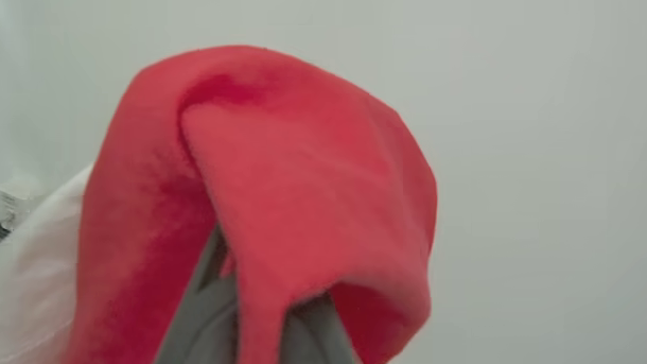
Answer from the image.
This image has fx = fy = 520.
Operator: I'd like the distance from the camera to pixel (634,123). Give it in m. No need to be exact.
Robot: about 0.51 m
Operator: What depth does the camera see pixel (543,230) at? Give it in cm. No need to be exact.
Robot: about 59 cm
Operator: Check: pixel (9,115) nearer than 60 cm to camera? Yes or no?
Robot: no
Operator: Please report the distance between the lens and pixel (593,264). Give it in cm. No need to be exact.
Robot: about 58 cm
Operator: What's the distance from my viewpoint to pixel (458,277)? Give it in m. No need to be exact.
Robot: about 0.66 m
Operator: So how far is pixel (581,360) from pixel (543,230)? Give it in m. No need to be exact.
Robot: about 0.17 m
